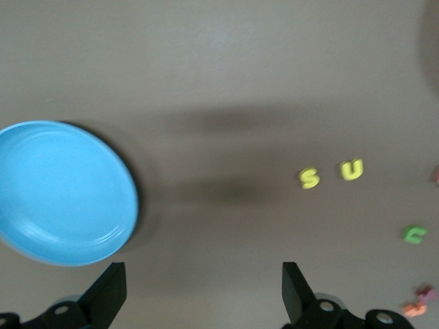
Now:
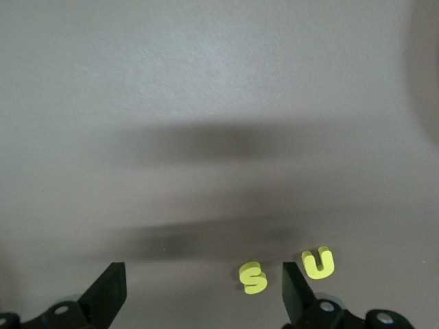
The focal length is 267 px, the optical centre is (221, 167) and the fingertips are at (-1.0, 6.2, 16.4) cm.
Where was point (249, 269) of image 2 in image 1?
[307, 171]
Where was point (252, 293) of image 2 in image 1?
[308, 187]
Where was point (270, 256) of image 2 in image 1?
[320, 164]
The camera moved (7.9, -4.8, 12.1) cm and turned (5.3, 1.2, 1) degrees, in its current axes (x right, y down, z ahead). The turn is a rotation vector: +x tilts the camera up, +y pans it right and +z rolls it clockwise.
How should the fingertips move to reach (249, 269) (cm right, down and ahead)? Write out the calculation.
Same point in image 1: (307, 171)
Lens distortion: small
Corrected for the turn = (307, 171) rotated by (-5.3, -1.2, -1) degrees = (302, 194)
Disparity in y = 194 - 269 = -75 px
Pixels from centre = 194 - 167 = 27 px
Depth = (focal length * move down - pixels from centre * move ahead) / disparity = (267 * (-4.8) - 27 * 12.1) / (-75) = (-1281.6 - 326.7) / (-75) = -1608.3 / (-75) = 21.4 cm
Right of the camera = (x - centre x) * depth / focal length = (249 - 221) * 21.4 / 267 = 2.2 cm
Down from the camera = (y - centre y) * depth / focal length = (269 - 167) * 21.4 / 267 = 8.2 cm
From the fingertips = (right, down, depth) - fingertips = (2.2, 8.2, 21.4) - (-1.0, 6.2, 16.4) = (3.2, 2.0, 5.0) cm
Is that point where the fingertips would close? no
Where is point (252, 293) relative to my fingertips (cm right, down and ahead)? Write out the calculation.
Same point in image 1: (308, 187)
Lens distortion: small
Corrected for the turn = (308, 187) rotated by (-5.3, -1.2, -1) degrees = (303, 210)
Disparity in y = 210 - 293 = -83 px
Pixels from centre = 210 - 167 = 43 px
Depth = (focal length * move down - pixels from centre * move ahead) / disparity = (267 * (-4.8) - 43 * 12.1) / (-83) = (-1281.6 - 520.3) / (-83) = -1801.9 / (-83) = 21.7 cm
Right of the camera = (x - centre x) * depth / focal length = (252 - 221) * 21.7 / 267 = 2.5 cm
Down from the camera = (y - centre y) * depth / focal length = (293 - 167) * 21.7 / 267 = 10.2 cm
From the fingertips = (right, down, depth) - fingertips = (2.5, 10.2, 21.7) - (-1.0, 6.2, 16.4) = (3.5, 4.0, 5.3) cm
Is that point where the fingertips would close? no
